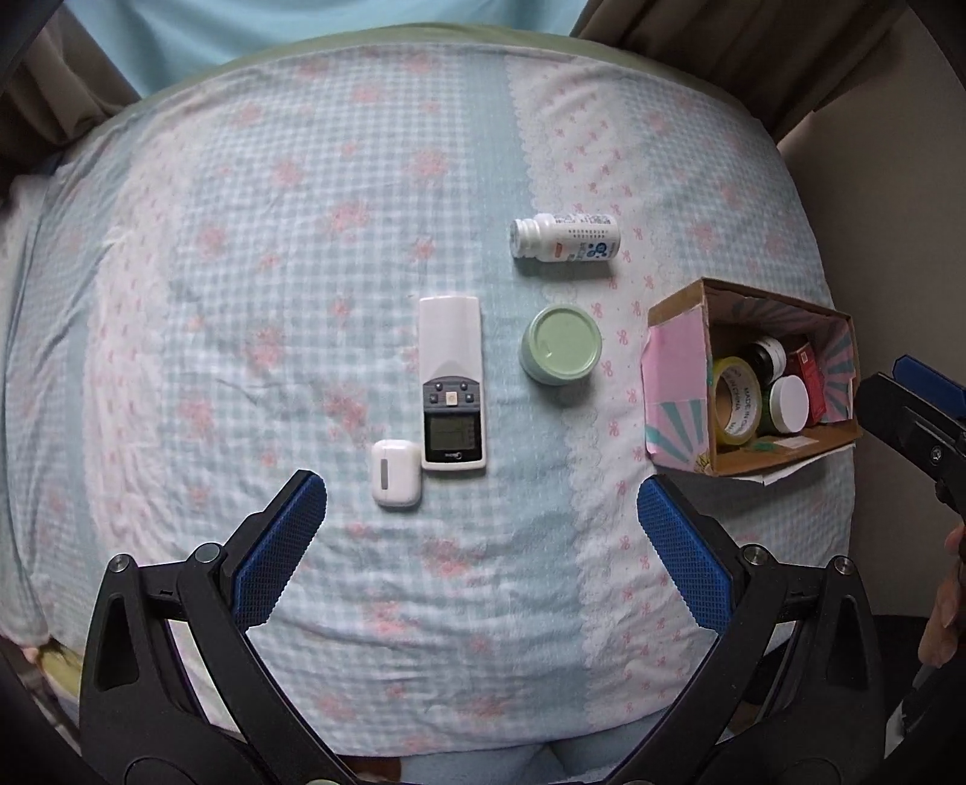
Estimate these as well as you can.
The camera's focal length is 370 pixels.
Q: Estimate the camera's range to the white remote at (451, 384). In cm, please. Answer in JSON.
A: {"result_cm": 33.9}
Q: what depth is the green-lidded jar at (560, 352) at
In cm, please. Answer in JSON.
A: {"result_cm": 33.2}
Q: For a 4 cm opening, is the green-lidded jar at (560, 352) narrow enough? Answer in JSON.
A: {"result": false}
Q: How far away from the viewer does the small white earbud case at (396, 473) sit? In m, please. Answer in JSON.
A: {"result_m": 0.321}
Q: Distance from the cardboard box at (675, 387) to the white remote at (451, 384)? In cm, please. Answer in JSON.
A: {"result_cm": 21.7}
